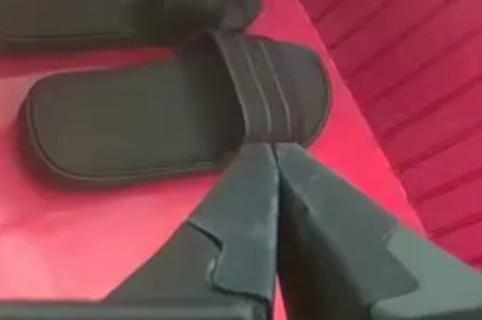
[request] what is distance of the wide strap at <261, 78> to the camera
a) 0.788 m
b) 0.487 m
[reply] b) 0.487 m
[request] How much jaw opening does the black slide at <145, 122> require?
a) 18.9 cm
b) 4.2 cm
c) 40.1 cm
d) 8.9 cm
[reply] d) 8.9 cm
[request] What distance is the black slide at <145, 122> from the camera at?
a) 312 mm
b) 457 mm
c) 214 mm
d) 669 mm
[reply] b) 457 mm
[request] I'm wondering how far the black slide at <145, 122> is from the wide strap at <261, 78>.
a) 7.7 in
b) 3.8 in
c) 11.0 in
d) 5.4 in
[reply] b) 3.8 in
